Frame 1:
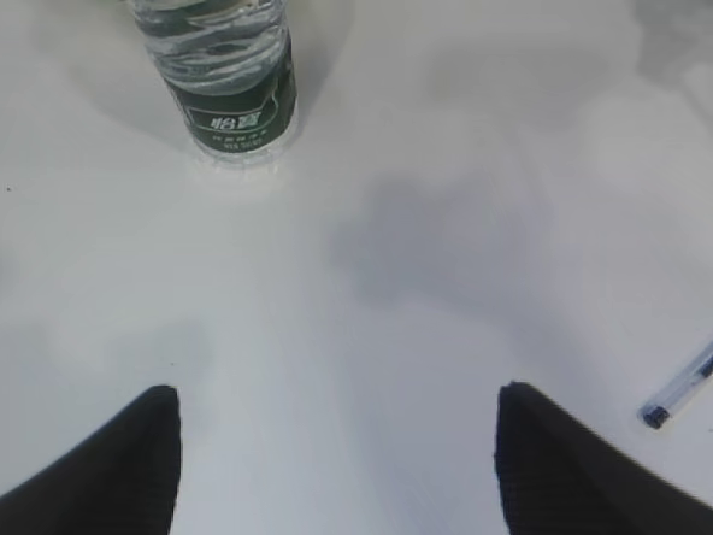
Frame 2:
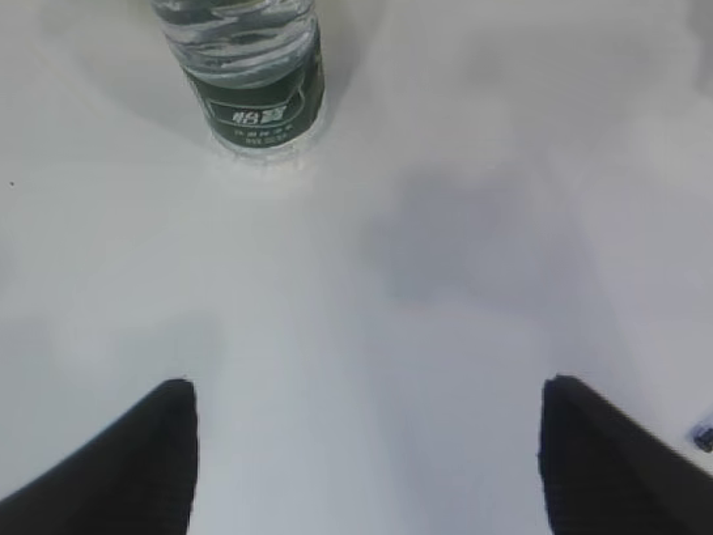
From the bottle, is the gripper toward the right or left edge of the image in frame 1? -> right
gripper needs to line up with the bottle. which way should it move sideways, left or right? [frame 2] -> left
